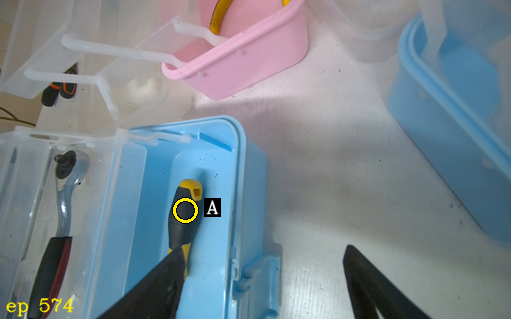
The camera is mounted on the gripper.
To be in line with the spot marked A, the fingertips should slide 77 mm to the left.
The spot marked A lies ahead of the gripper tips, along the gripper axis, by 85 mm.
